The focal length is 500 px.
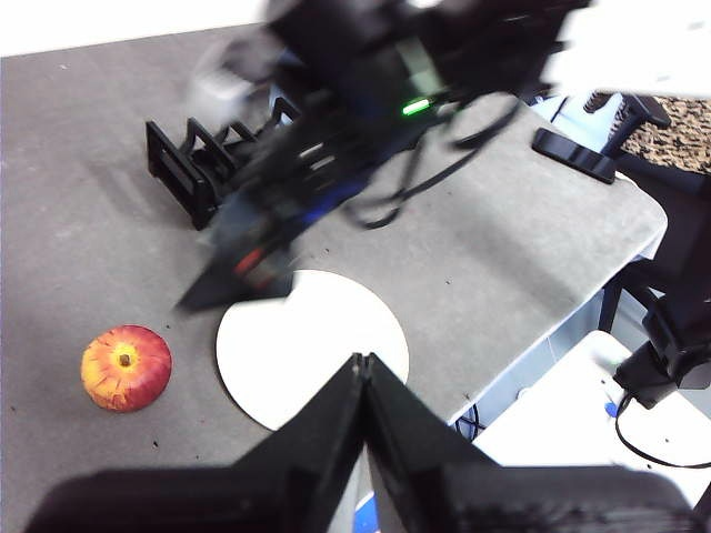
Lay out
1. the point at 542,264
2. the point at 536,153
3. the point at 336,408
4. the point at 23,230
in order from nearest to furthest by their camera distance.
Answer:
the point at 336,408
the point at 23,230
the point at 542,264
the point at 536,153

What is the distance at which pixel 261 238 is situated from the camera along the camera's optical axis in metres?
0.30

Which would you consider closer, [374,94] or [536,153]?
[374,94]

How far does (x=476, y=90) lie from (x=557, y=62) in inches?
1.71

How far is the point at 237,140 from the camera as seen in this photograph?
2.265 feet

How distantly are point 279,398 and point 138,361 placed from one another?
135 mm

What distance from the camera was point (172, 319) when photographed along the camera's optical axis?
1.725 ft

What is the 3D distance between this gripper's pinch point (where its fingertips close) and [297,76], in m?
0.19

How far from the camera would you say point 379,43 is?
0.24 metres

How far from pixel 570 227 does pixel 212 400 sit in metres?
0.60

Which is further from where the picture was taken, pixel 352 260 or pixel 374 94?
pixel 352 260

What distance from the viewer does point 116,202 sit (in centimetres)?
60.2

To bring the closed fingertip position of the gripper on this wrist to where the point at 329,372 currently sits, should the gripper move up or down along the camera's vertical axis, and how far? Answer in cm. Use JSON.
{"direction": "down", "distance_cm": 8.0}

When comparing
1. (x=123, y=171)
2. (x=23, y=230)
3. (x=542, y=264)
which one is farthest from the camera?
(x=542, y=264)

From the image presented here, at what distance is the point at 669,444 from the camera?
1.909 ft

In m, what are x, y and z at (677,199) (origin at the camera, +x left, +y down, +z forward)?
(-0.934, -0.203, 1.513)

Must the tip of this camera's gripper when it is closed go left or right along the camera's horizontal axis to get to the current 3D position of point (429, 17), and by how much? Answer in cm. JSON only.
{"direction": "right", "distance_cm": 3.2}

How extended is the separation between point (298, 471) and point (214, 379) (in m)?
0.47

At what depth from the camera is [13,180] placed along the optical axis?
585 mm

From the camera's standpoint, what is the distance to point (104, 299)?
1.710ft

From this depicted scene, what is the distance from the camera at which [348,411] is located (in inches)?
3.81

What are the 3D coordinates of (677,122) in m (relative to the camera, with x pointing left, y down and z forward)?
(-0.930, -0.430, 1.505)

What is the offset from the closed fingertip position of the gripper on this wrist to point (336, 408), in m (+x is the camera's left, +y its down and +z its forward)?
(0.006, -0.002, -0.025)

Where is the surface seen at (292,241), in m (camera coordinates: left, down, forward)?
(0.044, -0.016, 0.313)

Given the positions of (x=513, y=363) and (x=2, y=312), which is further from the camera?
(x=513, y=363)

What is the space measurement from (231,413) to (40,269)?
0.830 ft

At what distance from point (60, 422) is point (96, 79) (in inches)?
20.32
